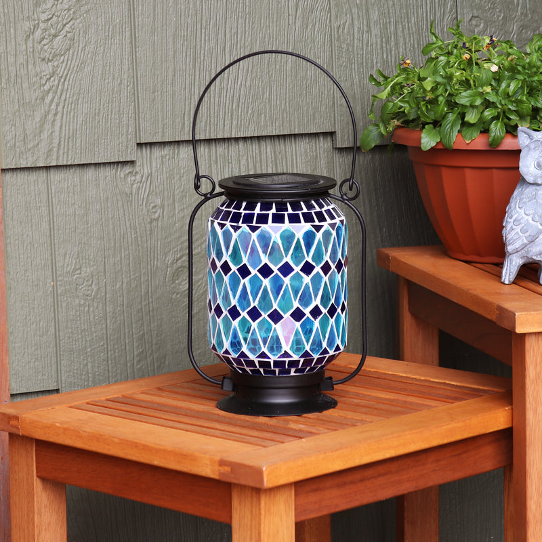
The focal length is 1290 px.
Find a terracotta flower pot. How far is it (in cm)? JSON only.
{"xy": [465, 192], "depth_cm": 131.2}
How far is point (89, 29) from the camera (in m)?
1.361
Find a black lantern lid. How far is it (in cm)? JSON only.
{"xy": [276, 185], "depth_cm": 113.9}
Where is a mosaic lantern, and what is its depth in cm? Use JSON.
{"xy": [275, 284], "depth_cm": 112.9}
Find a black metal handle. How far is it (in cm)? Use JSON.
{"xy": [342, 196], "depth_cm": 118.1}
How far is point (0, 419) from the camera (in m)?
1.177
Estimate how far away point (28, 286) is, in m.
1.373
